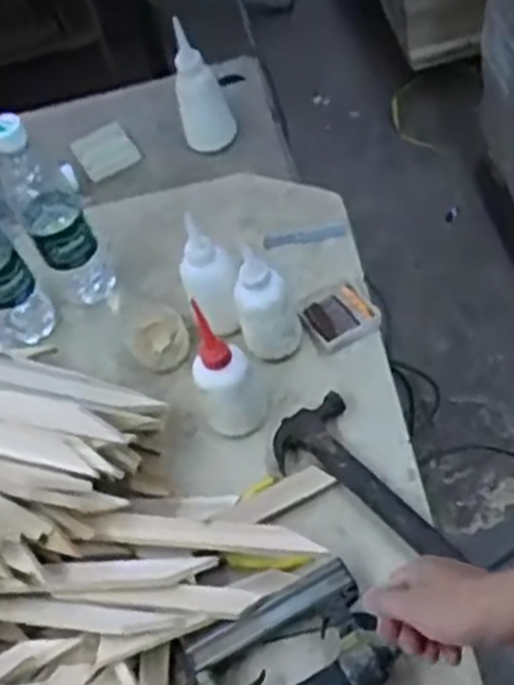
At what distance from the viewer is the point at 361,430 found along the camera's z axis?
833mm

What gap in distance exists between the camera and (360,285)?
951mm

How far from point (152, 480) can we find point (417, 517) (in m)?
0.272

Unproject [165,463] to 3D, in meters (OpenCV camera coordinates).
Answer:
(-0.093, 0.125, 0.857)

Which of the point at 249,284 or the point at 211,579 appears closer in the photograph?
the point at 211,579

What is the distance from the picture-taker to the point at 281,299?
2.815 feet

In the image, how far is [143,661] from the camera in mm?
714

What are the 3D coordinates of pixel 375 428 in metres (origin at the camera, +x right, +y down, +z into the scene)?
(0.120, 0.088, 0.837)

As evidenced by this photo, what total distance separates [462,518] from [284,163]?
2.382 feet

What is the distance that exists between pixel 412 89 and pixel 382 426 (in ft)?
5.229

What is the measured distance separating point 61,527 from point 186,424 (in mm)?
183

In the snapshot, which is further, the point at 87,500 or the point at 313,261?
the point at 313,261

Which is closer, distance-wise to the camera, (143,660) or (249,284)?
(143,660)

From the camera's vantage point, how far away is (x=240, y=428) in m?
0.853

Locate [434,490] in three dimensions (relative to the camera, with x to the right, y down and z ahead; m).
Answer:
(0.327, 0.271, 1.494)

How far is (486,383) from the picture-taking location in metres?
1.615

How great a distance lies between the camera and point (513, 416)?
1.561 meters

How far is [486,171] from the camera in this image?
2173 millimetres

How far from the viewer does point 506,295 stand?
176.4 centimetres

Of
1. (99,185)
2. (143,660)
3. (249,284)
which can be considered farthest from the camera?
(99,185)

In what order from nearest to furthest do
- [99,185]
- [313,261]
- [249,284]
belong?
[249,284]
[313,261]
[99,185]

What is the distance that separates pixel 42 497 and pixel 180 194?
49.6 cm

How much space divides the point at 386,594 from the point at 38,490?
1.071 feet
